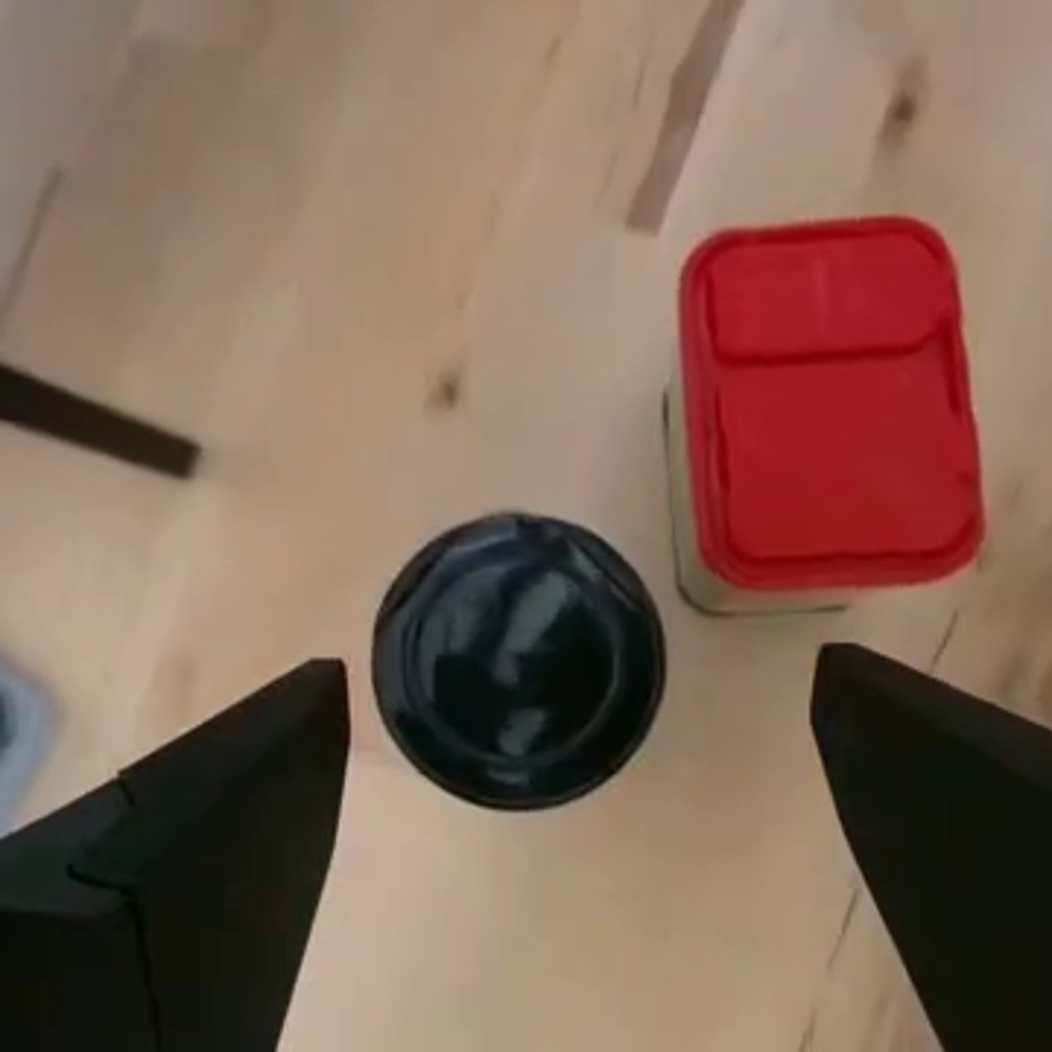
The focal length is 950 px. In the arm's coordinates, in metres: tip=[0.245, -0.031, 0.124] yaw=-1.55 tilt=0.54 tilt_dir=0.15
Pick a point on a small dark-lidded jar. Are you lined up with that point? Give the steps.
Small dark-lidded jar: at (518, 658)
Where the gripper would land: (576, 704)
Error right in the picture ~ -0.008 m
Error up in the picture ~ 0.006 m
Picture right, in the arm's axes = (cos(yaw), sin(yaw)) = (cos(-1.55), sin(-1.55)) = (0.021, -1.000)
Picture up, in the arm's axes = (-sin(yaw), cos(yaw)) = (1.000, 0.021)
Move = error right * picture right + error up * picture up = -0.008 * (0.021, -1.000) + 0.006 * (1.000, 0.021) = (0.006, 0.008) m
Goal = tip + move = (0.245, -0.031) + (0.006, 0.008) = (0.251, -0.023) m
Length of the move = sqrt(0.006**2 + 0.008**2) = 0.010 m
Lined up (within 0.02 m)? 0.010 < 0.02, so yes
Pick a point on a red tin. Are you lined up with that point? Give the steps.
Red tin: at (828, 410)
Where the gripper would land: (576, 704)
Error right in the picture ~ 0.044 m
Error up in the picture ~ 0.049 m
Picture right, in the arm's axes = (cos(yaw), sin(yaw)) = (cos(-1.55), sin(-1.55)) = (0.021, -1.000)
Picture up, in the arm's axes = (-sin(yaw), cos(yaw)) = (1.000, 0.021)
Move = error right * picture right + error up * picture up = 0.044 * (0.021, -1.000) + 0.049 * (1.000, 0.021) = (0.050, -0.043) m
Goal = tip + move = (0.245, -0.031) + (0.050, -0.043) = (0.295, -0.074) m
Length of the move = sqrt(0.050**2 + (-0.043)**2) = 0.066 m
Lined up (within 0.02 m)? 0.066 >= 0.02, so no
